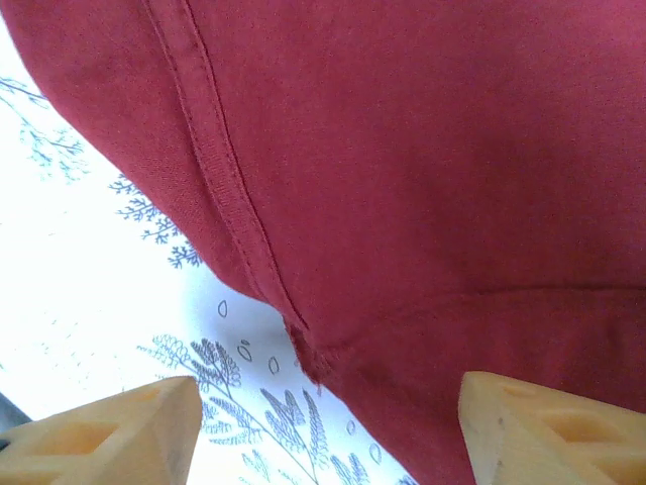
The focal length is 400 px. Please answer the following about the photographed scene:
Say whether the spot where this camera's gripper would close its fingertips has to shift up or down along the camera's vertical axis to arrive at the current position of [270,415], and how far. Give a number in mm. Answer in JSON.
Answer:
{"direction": "down", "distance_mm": 21}

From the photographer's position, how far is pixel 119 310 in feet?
0.393

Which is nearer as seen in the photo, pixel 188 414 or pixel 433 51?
pixel 188 414

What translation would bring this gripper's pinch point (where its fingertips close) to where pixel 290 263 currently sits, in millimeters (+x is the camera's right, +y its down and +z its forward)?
(-12, -29, 23)

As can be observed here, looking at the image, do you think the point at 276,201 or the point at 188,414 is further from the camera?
the point at 276,201

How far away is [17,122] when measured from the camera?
113mm

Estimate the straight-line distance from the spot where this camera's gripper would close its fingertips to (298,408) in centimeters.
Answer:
4.2

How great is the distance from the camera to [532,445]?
6.3cm

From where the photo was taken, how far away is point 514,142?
0.372 ft

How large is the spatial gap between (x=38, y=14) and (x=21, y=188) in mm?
48

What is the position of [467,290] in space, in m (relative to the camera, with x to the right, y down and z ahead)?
(0.043, 0.015, 0.120)

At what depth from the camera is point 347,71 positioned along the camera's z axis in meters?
0.111

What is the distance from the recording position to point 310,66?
0.365ft

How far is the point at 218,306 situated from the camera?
0.124 metres

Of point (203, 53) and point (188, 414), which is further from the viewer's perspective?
point (203, 53)

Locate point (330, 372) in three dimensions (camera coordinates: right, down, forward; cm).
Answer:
(0.1, 4.1, 12.3)

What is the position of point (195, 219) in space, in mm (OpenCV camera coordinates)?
(-38, -7, 115)

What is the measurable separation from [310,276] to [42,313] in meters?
0.081

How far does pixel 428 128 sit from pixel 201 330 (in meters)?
0.092

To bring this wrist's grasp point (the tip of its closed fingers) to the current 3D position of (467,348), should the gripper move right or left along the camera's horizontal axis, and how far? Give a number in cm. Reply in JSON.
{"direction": "right", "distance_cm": 4.2}

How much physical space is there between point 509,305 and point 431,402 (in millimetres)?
38

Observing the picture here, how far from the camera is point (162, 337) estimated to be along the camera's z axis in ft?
0.400

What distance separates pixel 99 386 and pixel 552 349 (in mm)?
139

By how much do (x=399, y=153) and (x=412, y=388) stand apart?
71mm

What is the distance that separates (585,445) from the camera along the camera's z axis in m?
0.061
